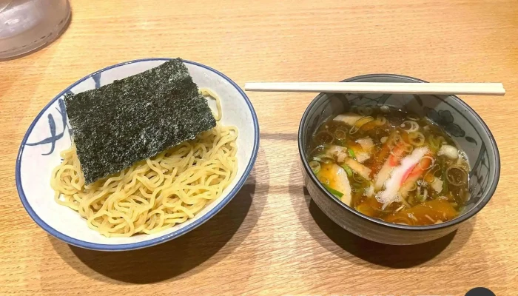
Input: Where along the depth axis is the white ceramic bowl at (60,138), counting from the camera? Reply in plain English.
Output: 0.459 metres from the camera.
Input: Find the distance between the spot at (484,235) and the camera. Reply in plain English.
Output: Estimated at 0.421 metres.
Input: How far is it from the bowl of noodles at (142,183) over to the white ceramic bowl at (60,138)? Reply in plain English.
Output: The distance is about 0.090 metres.
